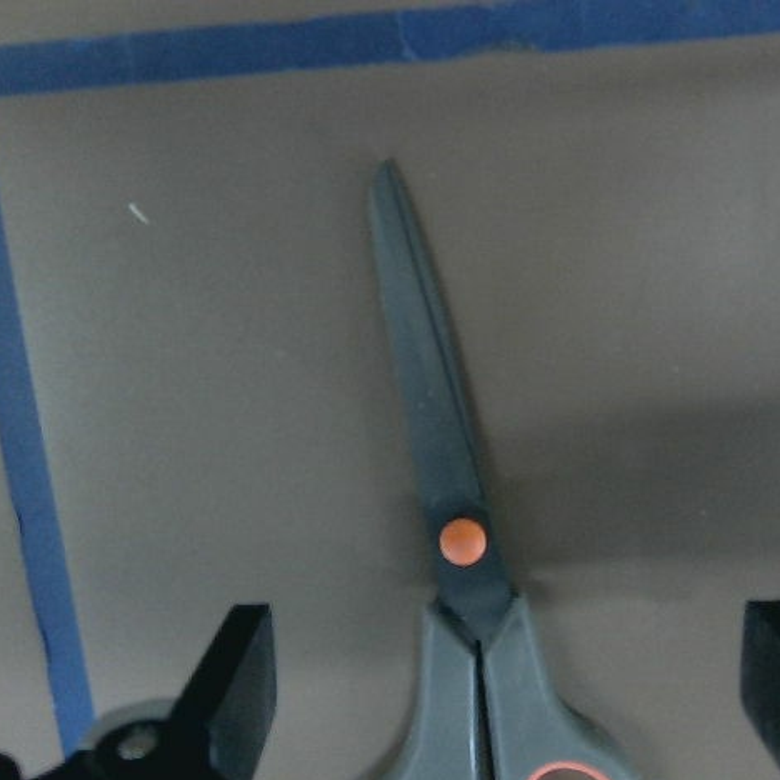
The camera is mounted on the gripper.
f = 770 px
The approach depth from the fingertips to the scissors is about 1.6 centimeters.
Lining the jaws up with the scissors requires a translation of 0.1 centimeters left and 2.1 centimeters down.
